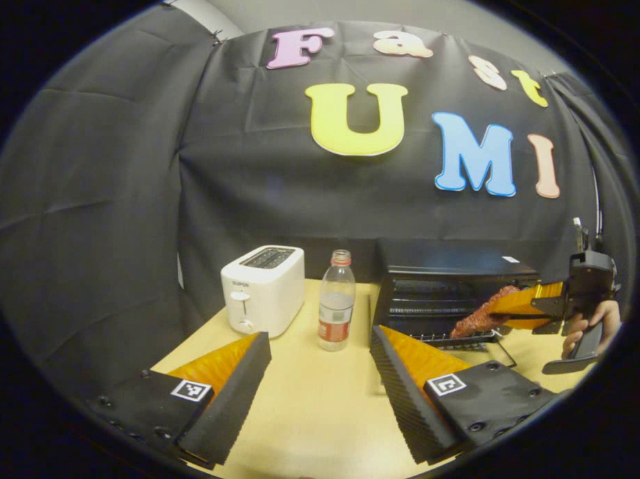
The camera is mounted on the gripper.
[INFO] the bottle at pixel (336, 301) grasp width: 64 mm.
[INFO] depth of the worktop at pixel (312, 396): 270 mm.
[INFO] the bottle at pixel (336, 301) camera depth: 368 mm.
